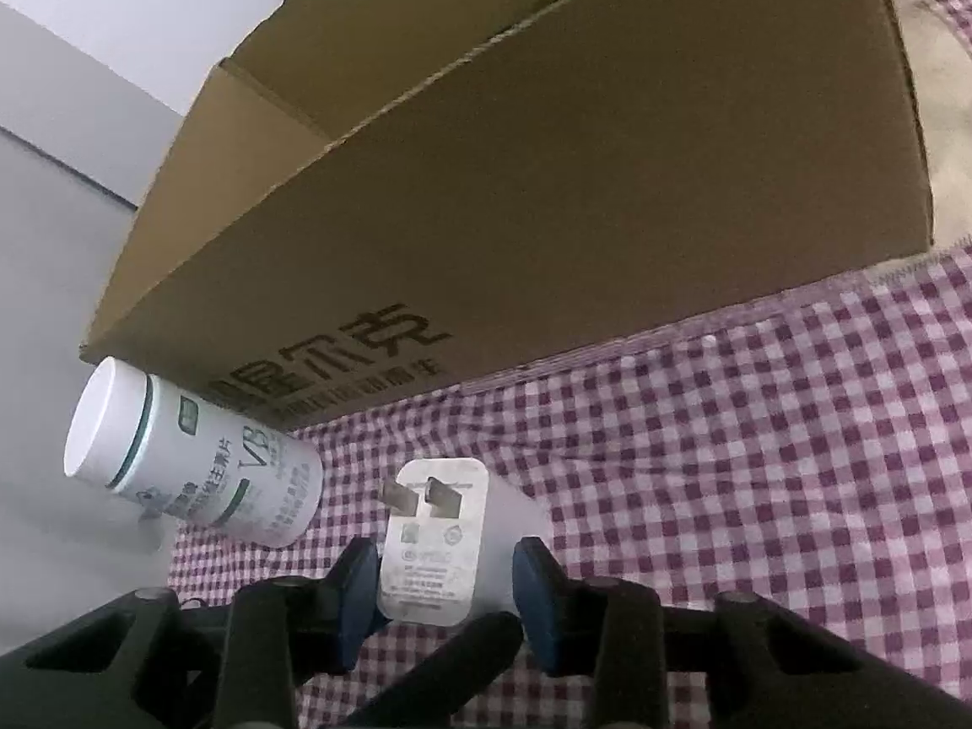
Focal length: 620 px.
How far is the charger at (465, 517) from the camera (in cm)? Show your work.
Real size ≈ 4.1 cm
Opposite edges: (464, 620), (467, 458)
Apparent size = √((467 - 464)² + (620 - 458)²) = 162 px
Distance = focal length × real size / apparent size = 620 × 4.1 / 162 = 15.7 cm
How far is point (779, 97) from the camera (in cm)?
11.7
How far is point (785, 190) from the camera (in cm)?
14.2
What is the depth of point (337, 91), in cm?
37.0
